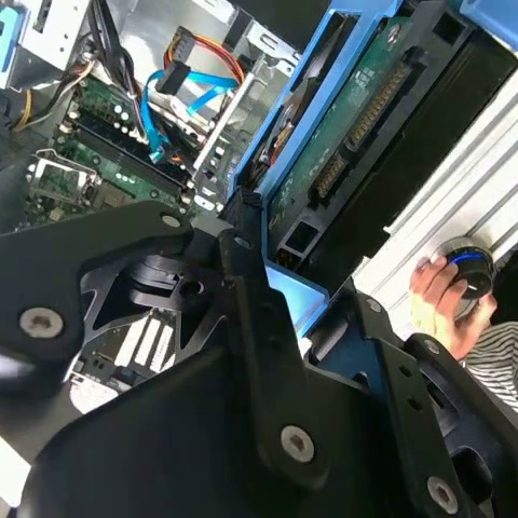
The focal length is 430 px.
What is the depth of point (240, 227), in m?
0.130
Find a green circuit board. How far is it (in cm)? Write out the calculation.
Position in the image: (351, 116)
Opposite edges: (272, 240), (411, 22)
Span in the image = √((411 - 272)² + (240 - 22)²) = 259 px
True span ≈ 6.9 cm
Depth = focal length × true span / span in the image = 430 × 6.9 / 259 = 11.5 cm
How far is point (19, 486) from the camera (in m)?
0.060
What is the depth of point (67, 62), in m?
0.301
